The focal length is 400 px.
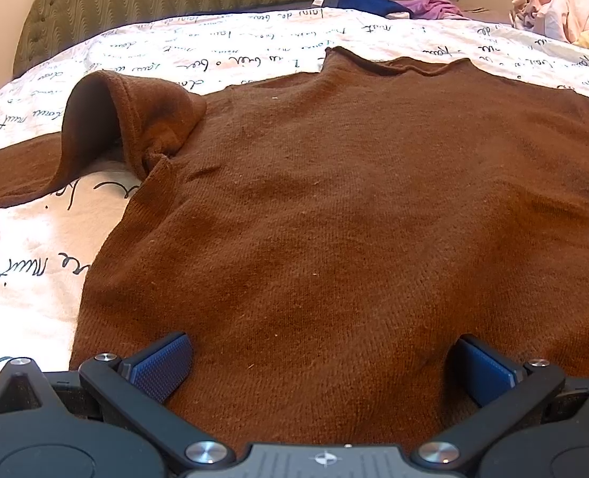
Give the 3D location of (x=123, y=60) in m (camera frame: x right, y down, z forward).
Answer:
(-0.224, -0.230, 0.443)

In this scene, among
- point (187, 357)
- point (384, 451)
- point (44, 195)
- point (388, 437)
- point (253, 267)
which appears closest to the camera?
point (384, 451)

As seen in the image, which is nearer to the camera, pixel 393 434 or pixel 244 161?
pixel 393 434

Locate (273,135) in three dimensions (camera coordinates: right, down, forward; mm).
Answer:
(-14, -69, 259)

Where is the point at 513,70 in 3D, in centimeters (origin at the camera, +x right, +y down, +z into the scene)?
(26.6, -21.0, 40.4)

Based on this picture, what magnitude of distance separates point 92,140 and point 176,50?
12.43 inches

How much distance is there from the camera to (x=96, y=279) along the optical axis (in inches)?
5.81

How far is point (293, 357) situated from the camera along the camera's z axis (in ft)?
0.431

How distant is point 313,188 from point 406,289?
3.33 inches

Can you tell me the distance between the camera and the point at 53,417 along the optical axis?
0.063m

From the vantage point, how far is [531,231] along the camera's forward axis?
0.173 metres

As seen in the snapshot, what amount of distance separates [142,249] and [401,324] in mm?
109

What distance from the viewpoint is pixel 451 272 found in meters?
0.142

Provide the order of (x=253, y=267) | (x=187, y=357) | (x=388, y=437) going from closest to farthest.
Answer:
(x=388, y=437)
(x=187, y=357)
(x=253, y=267)

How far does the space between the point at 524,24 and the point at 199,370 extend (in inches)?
44.85

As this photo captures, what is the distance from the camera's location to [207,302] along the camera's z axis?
0.150m

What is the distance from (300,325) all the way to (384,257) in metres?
0.049

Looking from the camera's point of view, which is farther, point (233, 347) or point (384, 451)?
point (233, 347)

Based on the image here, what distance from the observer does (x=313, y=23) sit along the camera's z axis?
525mm

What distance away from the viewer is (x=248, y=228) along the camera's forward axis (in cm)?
18.4

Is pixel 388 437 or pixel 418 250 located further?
pixel 418 250

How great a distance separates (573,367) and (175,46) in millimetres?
538

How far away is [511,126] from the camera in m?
0.269
